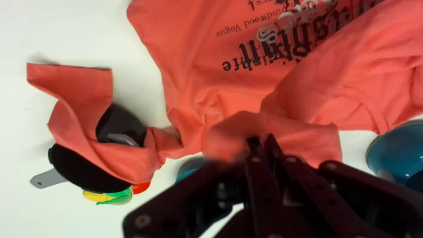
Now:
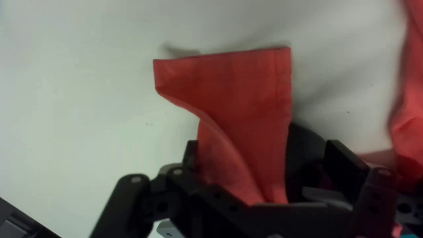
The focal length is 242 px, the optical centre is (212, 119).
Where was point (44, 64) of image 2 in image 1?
out of view
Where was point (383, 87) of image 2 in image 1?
[160, 92]
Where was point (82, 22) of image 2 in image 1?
out of view
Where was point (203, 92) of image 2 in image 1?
[60, 87]
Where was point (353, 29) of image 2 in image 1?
[139, 63]
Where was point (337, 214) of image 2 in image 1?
on the gripper
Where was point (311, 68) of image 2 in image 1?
[124, 79]
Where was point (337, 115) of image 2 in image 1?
[144, 106]
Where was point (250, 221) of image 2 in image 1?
on the gripper
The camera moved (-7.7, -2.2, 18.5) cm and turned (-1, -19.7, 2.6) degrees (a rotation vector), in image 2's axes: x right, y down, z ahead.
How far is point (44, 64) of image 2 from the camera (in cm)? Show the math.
Same point in image 1: out of view, so can't triangulate
Depth by eye ~ 24.3 cm
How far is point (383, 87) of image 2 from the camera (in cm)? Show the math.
Same point in image 1: (160, 92)
Lens distortion: small
Without the rotation = (160, 92) rotated by (1, 19.7, -2.6) degrees = (243, 89)
Parallax in x = 243 - 383 = -140 px
Pixels from centre = 243 - 212 = 31 px
Depth = (focal length * move right - pixels from centre * move ahead) / parallax = (242 * (-7.7) - 31 * 18.5) / (-140) = (-1863.4 - 573.5) / (-140) = -2436.9 / (-140) = 17.4 cm
